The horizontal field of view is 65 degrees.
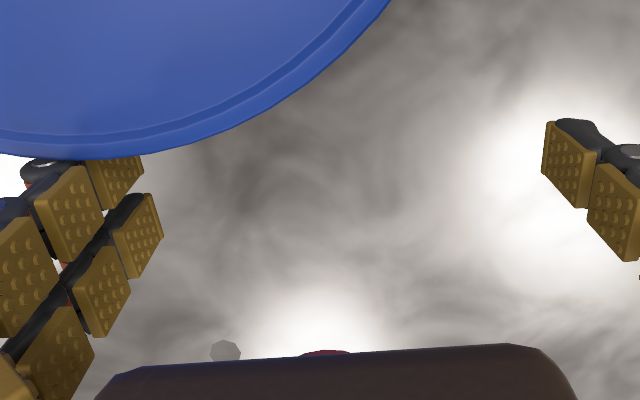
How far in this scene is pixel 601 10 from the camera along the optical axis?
19.7cm

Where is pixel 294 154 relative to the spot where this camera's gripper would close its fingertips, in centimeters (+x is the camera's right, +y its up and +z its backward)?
(-1.9, 0.9, -6.0)

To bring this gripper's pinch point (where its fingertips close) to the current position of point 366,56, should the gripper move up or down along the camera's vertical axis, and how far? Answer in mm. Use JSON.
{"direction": "up", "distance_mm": 47}

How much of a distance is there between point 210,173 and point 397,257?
103mm

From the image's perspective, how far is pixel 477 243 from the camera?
0.252 m

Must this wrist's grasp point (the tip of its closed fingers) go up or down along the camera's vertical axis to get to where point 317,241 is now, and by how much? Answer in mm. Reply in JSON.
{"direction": "down", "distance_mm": 33}

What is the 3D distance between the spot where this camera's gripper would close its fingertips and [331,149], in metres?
0.060

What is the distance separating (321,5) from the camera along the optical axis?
0.373 feet

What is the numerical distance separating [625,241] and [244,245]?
175mm

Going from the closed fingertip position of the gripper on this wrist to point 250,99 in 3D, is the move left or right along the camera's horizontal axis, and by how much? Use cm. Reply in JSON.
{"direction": "left", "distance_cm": 2.4}

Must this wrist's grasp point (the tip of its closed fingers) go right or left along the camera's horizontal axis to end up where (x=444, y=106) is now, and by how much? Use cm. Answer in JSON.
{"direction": "right", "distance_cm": 4.7}

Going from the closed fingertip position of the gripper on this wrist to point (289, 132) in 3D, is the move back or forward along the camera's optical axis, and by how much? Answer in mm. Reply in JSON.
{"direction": "forward", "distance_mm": 55}

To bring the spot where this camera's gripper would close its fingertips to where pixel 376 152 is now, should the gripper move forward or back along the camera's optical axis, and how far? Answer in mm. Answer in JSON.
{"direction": "forward", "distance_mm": 60}

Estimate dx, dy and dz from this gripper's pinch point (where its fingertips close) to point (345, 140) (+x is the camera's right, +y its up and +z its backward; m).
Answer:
(0.005, 0.015, -0.057)

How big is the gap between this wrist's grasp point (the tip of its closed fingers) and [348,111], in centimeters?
5.7

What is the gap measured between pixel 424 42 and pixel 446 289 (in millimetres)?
131

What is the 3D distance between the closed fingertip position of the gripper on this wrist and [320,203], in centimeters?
7.5

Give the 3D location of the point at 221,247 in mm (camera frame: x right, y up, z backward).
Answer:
(-50, -24, -255)

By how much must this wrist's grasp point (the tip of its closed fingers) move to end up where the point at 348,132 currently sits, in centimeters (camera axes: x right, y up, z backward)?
(0.6, 1.8, -5.5)

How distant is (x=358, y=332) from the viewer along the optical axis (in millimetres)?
283
